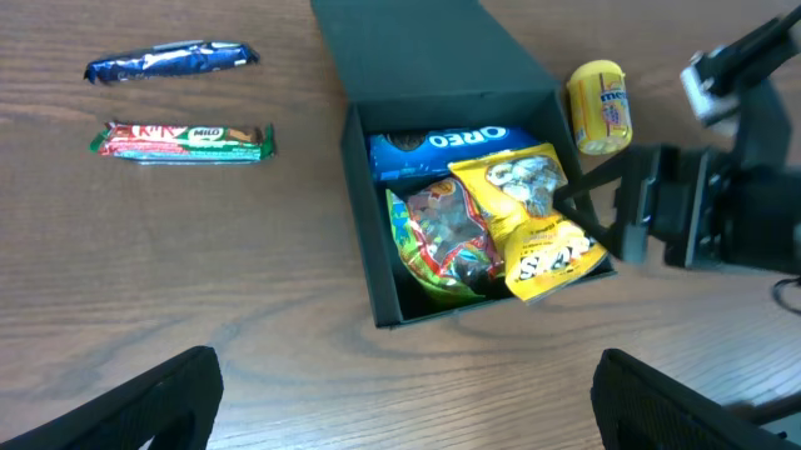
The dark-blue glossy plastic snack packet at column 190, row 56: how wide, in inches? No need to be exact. 1
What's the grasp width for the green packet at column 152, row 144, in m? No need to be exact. 0.03
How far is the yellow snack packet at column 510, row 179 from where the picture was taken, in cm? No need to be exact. 37
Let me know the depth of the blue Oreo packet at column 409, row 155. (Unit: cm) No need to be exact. 36
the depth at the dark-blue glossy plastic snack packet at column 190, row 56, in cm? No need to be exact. 36
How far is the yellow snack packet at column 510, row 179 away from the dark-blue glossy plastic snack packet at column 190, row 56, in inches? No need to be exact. 12
